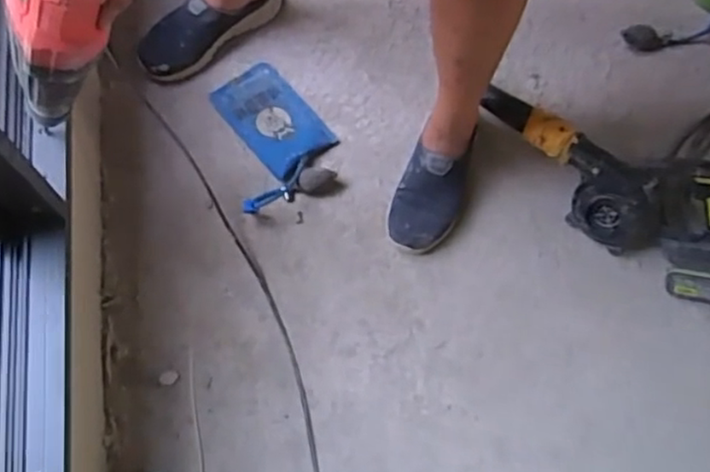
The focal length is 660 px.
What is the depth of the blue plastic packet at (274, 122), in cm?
114.5
